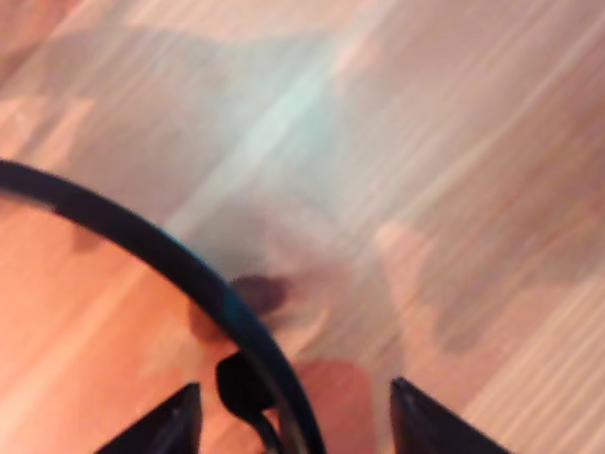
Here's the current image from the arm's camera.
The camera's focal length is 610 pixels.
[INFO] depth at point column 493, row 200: 0.161 m
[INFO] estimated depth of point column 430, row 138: 0.157 m
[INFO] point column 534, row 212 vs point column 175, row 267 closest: point column 175, row 267
